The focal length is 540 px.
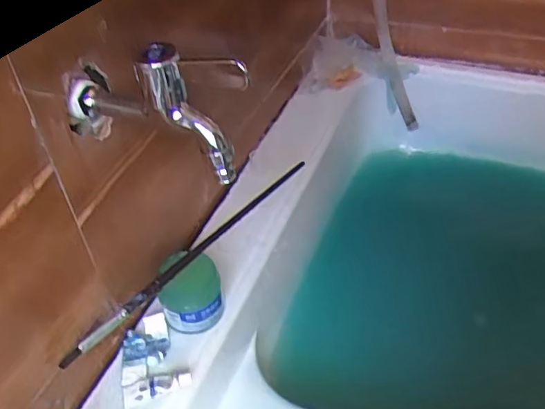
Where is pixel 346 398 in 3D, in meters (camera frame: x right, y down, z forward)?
(0.121, 0.316, 0.885)

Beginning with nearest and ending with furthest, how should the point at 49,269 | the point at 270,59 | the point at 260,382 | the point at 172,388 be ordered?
the point at 49,269 < the point at 172,388 < the point at 260,382 < the point at 270,59

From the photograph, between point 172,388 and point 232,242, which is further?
point 232,242

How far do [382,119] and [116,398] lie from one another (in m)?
0.594

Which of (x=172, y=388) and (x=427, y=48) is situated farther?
(x=427, y=48)

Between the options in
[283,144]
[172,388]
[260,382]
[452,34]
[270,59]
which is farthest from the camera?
[270,59]

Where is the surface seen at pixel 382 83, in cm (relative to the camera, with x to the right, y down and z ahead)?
(16.9, -18.6, 83.1)

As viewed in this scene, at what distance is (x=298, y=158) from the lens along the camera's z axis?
2.577 feet

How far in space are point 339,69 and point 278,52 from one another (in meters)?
0.196

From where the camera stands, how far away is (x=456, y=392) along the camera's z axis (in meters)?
0.903

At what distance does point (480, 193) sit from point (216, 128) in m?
0.649

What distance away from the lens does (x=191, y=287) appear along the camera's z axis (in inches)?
18.72

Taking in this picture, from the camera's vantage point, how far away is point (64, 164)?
0.381m

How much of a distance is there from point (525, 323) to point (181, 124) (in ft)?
2.478

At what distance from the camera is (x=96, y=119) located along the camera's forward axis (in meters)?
0.395

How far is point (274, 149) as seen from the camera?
2.393 ft

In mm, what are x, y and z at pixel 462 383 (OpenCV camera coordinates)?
(315, 297, 903)

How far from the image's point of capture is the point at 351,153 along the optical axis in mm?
851

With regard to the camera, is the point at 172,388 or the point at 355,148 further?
the point at 355,148

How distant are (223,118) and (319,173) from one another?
183 mm

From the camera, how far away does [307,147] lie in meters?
0.791

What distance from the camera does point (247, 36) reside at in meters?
0.953

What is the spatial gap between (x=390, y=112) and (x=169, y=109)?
588mm
